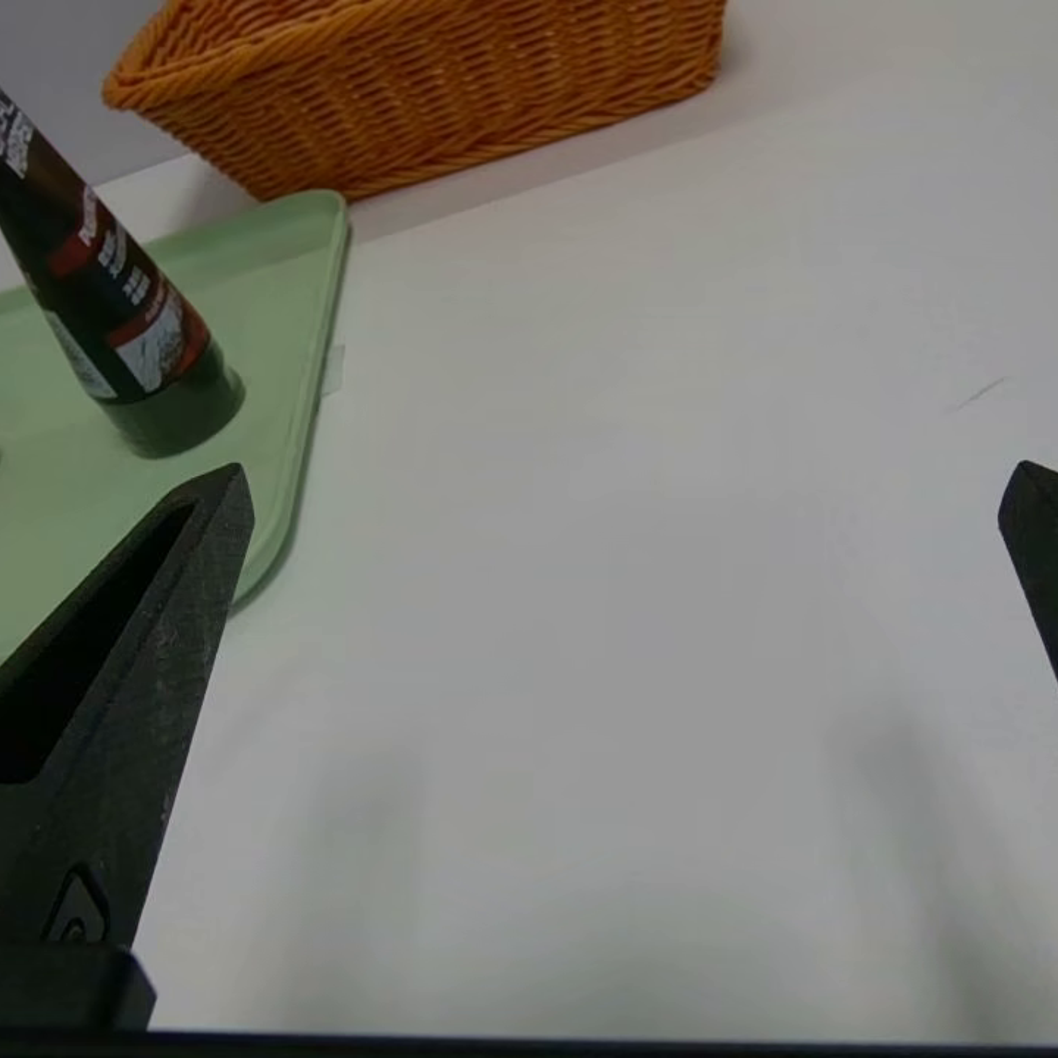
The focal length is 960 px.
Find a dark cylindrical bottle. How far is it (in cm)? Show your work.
Position in the image: (138, 343)
Edge pixels: (32, 290), (117, 221)
Apparent size = √((117 - 32)² + (290 - 221)²) = 109 px
Actual size ≈ 3.4 cm
Depth = focal length · actual size / apparent size = 960 · 3.4 / 109 = 29.9 cm
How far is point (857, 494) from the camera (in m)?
0.235
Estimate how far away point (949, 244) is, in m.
0.293
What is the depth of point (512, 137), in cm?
42.9
